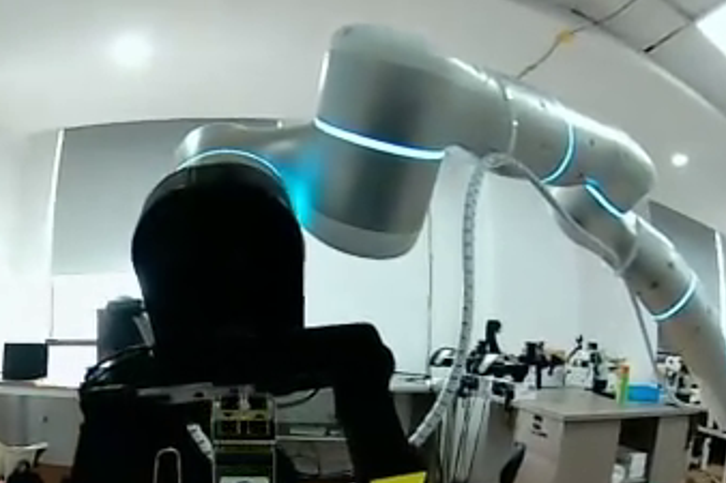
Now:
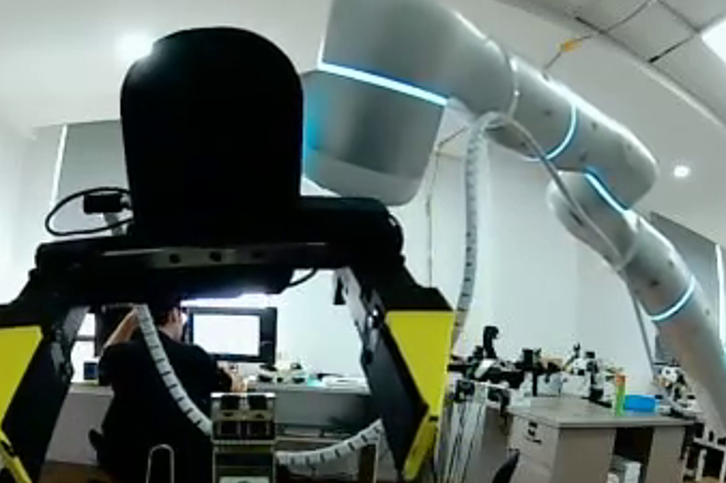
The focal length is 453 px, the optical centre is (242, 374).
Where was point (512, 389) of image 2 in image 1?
[516, 383]
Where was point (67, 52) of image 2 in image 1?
[61, 58]
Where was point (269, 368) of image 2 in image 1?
hidden
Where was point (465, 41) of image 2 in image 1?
moved
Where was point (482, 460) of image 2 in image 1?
[488, 454]
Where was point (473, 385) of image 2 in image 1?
[477, 379]
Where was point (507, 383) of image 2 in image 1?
[511, 376]
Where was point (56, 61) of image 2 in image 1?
[50, 67]
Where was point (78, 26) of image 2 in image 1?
[71, 33]
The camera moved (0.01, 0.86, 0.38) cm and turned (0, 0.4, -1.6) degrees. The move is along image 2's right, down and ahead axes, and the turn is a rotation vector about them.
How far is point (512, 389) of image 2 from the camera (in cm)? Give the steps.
Match in image 1: (516, 383)
Lens distortion: too large to triangulate
Estimated depth ≈ 192.8 cm
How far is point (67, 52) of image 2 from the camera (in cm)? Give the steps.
Match in image 1: (61, 58)
Lens distortion: too large to triangulate
Estimated depth ≈ 192.7 cm
